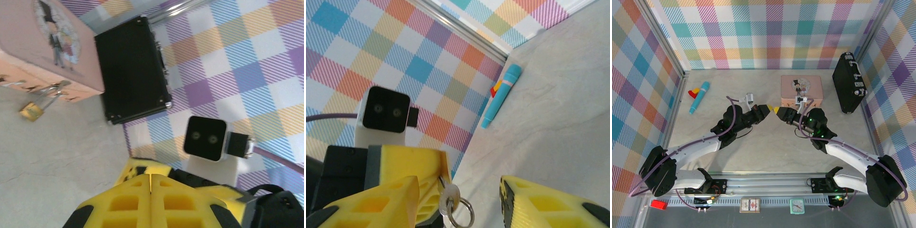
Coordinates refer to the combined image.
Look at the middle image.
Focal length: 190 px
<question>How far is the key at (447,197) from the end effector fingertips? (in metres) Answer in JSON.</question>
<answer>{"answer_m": 0.009}</answer>
